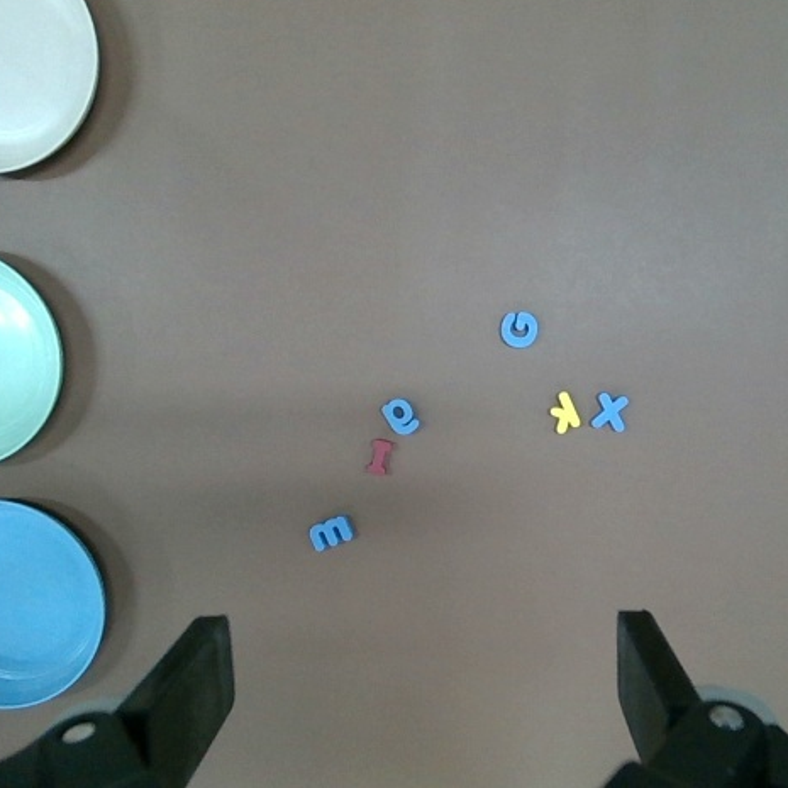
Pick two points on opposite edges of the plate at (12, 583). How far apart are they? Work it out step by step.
Real size ≈ 19.2 cm
Opposite edges: (14, 502), (14, 707)
Size in the image = 707 - 502 = 205 px
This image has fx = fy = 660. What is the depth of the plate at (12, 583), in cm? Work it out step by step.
Depth = focal length × real size / size in the image = 660 × 19.2 / 205 = 61.8 cm
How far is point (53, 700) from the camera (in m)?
0.626
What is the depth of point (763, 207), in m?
0.560
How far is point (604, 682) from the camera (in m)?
0.604
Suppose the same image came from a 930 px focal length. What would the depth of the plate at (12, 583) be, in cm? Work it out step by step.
Depth = focal length × real size / size in the image = 930 × 19.2 / 205 = 87.1 cm
